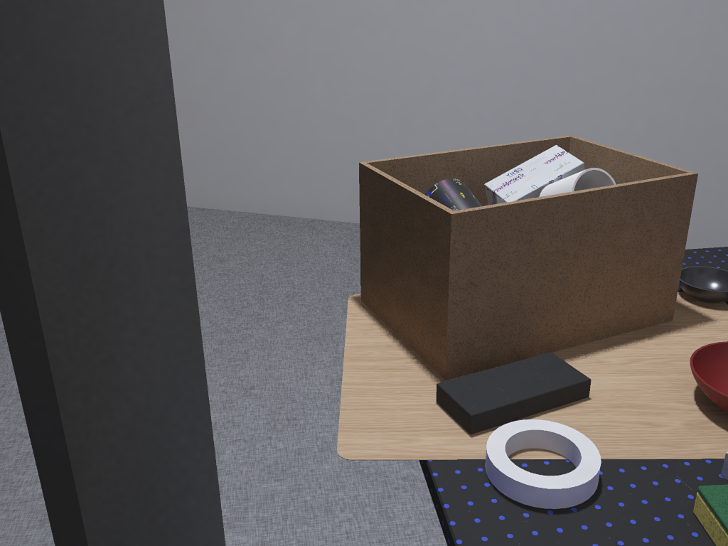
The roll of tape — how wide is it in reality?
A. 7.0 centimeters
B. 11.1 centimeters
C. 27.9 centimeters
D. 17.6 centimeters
B
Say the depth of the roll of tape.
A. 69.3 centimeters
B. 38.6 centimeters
A
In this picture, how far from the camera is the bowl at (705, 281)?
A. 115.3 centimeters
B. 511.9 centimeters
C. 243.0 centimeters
A
